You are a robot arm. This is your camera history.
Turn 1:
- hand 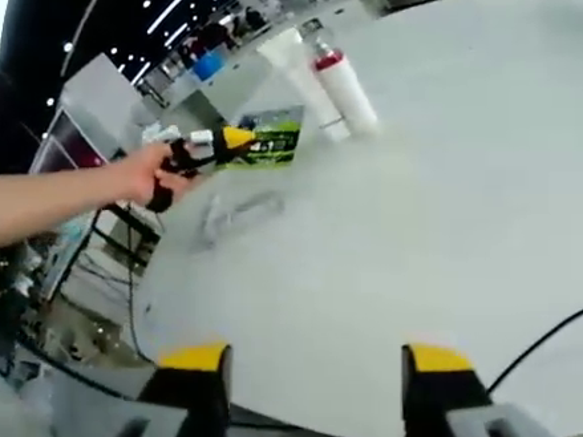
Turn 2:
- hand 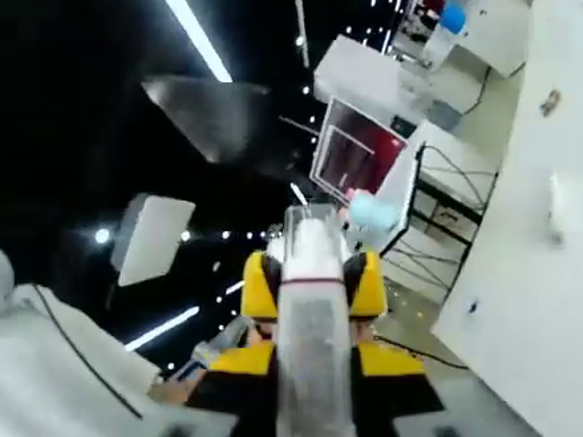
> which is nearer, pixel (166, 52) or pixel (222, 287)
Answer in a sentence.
Pixel (166, 52) is in front.
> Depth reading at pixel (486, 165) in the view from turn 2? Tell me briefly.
Around 179.4 cm.
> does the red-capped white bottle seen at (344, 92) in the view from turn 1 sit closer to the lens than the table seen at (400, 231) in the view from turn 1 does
No
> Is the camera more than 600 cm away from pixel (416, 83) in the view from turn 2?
No
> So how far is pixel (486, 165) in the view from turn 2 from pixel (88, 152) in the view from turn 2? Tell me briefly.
About 315.9 cm, straight-line.
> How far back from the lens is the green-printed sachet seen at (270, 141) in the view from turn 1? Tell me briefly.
About 39.0 cm.
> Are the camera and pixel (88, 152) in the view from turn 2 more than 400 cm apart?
No
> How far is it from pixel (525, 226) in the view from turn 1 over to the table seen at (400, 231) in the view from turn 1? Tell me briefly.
roughly 12.1 cm
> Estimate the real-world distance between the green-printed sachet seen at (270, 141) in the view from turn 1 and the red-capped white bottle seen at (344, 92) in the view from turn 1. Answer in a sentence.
They're about 12.6 cm apart.
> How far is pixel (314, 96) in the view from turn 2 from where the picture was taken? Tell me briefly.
473.4 cm from the camera.
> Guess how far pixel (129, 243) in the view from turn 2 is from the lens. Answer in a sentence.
I'd estimate 225.3 cm.
